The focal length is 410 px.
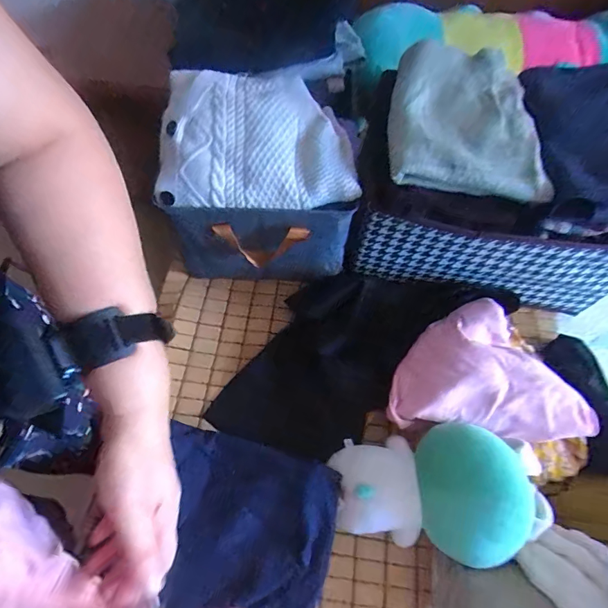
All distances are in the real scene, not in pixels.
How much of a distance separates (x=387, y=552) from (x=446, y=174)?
47.5 cm

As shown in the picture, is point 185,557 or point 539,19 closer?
point 185,557

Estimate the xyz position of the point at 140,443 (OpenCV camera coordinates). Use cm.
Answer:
(-11.2, 9.6, 27.9)

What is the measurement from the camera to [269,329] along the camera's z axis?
2.134 feet

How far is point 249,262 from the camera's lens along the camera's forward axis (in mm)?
592

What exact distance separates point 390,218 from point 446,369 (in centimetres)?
20.7

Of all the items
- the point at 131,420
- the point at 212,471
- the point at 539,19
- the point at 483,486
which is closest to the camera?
the point at 131,420

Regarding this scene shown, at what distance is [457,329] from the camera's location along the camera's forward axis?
53.1cm

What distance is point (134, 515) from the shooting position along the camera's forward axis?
266 mm

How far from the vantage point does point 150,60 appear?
570 mm

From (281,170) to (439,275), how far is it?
0.286m

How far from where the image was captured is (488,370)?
500mm

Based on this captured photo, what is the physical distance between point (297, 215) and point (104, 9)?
1.315ft

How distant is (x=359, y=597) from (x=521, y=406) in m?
0.306

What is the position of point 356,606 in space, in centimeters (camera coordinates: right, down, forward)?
(6.3, 36.3, 48.8)

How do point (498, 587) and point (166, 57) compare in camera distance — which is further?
point (166, 57)

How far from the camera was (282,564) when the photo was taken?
0.474 metres

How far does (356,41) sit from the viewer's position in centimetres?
59.2

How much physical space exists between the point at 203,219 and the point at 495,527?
49.4cm

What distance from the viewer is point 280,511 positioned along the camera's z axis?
50.2 cm

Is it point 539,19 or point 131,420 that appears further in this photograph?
point 539,19

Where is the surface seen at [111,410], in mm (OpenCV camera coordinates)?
(-130, 72, 274)

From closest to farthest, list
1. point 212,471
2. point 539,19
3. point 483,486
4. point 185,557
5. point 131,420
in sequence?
point 131,420 → point 483,486 → point 185,557 → point 212,471 → point 539,19
